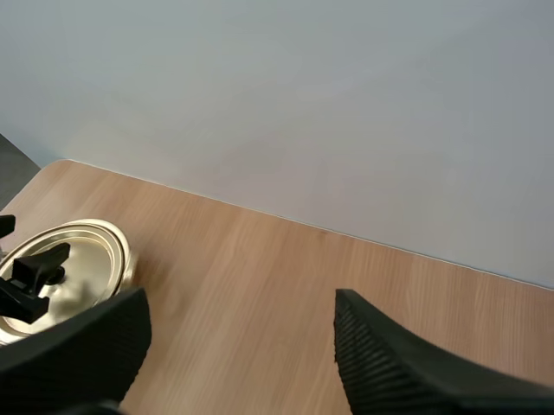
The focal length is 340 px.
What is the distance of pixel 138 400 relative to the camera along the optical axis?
1.324 feet

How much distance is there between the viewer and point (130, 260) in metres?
0.439

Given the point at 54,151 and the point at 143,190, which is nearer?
the point at 143,190

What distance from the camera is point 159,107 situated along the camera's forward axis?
1.319 ft

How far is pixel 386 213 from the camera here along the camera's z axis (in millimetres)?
418

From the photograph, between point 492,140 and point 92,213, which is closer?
point 492,140

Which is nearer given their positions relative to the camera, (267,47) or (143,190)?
(267,47)

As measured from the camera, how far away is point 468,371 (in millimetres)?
62

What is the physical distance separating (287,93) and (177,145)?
209mm

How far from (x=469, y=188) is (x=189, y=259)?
380mm

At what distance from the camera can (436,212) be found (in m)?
0.379

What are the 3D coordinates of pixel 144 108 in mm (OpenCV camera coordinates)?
(-168, -128, 416)

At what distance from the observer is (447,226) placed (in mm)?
395

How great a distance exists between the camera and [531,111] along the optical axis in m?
0.246

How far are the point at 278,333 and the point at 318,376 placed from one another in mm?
71

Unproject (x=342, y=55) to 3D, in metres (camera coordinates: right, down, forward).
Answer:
(0.050, -0.123, 0.263)
